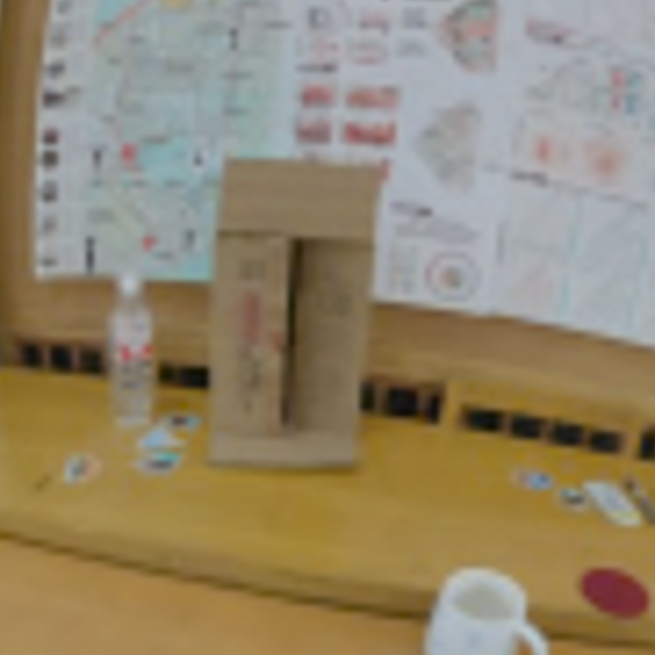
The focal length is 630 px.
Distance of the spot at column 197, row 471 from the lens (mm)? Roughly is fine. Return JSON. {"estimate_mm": 819}
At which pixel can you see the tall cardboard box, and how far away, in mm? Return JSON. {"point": [291, 320], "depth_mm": 936}
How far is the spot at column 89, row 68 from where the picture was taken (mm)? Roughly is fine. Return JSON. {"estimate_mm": 1034}
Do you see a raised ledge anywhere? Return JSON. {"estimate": true}
